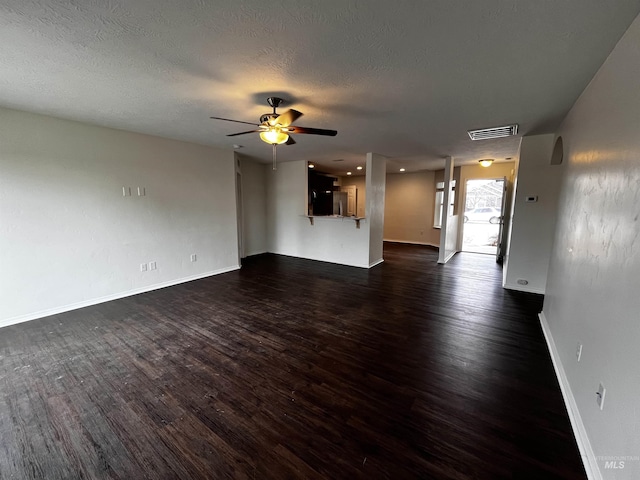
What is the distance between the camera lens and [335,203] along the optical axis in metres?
8.85

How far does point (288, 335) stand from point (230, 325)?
764mm

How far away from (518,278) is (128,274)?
627 centimetres

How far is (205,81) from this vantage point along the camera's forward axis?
89.4 inches

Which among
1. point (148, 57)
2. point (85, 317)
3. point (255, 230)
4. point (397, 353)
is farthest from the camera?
point (255, 230)

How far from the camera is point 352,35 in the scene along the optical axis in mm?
1633

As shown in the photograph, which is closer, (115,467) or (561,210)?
(115,467)

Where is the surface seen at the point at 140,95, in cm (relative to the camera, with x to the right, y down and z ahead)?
(-180, -145, 258)

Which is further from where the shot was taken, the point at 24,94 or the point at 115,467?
the point at 24,94

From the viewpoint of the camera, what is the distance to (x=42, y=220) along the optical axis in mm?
3211

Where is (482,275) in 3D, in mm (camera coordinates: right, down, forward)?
(3235, 707, 5125)

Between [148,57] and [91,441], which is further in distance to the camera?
[148,57]

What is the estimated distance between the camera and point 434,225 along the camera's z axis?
8.28m

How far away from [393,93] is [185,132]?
3.13m

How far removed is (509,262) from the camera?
4309 millimetres

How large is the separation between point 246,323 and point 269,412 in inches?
57.0

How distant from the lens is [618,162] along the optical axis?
1513 millimetres

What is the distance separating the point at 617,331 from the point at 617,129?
1.21 metres

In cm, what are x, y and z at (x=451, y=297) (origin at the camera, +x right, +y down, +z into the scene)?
(202, 88, 396)

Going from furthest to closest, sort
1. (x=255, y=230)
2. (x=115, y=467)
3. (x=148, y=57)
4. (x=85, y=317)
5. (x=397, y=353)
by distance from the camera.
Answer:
(x=255, y=230)
(x=85, y=317)
(x=397, y=353)
(x=148, y=57)
(x=115, y=467)

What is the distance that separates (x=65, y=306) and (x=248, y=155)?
13.4ft

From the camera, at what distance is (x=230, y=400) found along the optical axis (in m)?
1.91

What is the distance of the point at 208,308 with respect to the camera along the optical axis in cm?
357
